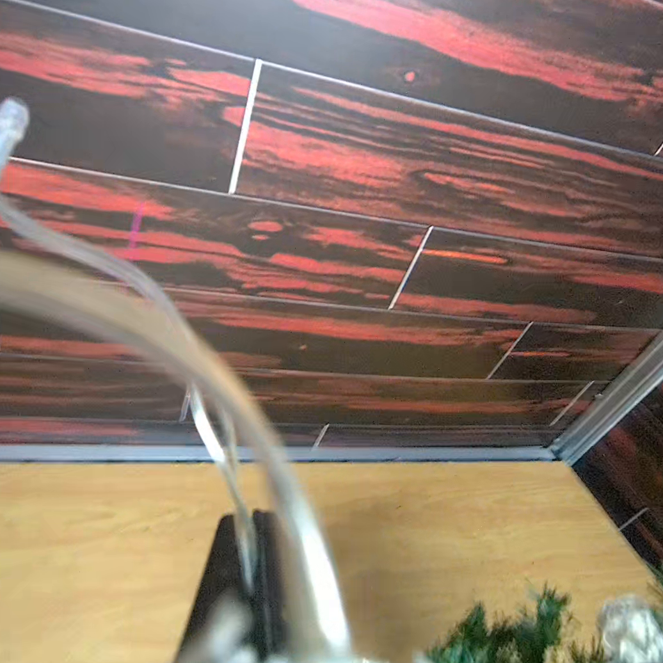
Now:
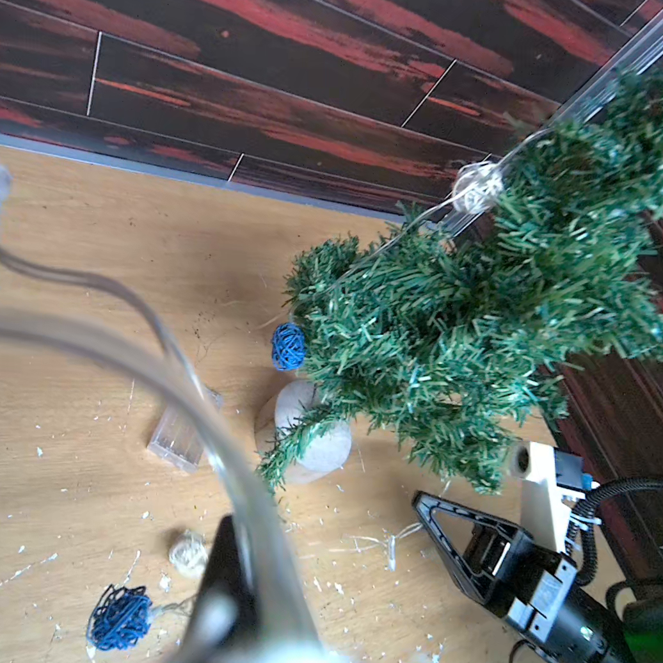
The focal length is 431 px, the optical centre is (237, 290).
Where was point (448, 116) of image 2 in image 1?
[535, 362]
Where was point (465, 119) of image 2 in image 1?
[554, 361]
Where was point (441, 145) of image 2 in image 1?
[534, 384]
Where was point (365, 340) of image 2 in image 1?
out of view
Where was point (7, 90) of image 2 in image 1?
[114, 415]
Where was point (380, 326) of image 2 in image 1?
out of view
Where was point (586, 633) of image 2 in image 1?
out of view
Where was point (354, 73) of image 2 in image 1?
[430, 349]
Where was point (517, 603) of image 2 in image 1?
out of view
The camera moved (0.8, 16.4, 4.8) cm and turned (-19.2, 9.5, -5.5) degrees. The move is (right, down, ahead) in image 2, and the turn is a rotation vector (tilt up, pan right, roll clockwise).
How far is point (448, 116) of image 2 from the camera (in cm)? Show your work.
Match in image 1: (535, 362)
Lens distortion: small, but non-square pixels can throw off triangulation
Depth by eye ≈ 68.0 cm
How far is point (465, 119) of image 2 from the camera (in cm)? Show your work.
Match in image 1: (554, 361)
Lens distortion: small, but non-square pixels can throw off triangulation
Depth by eye ≈ 69.4 cm
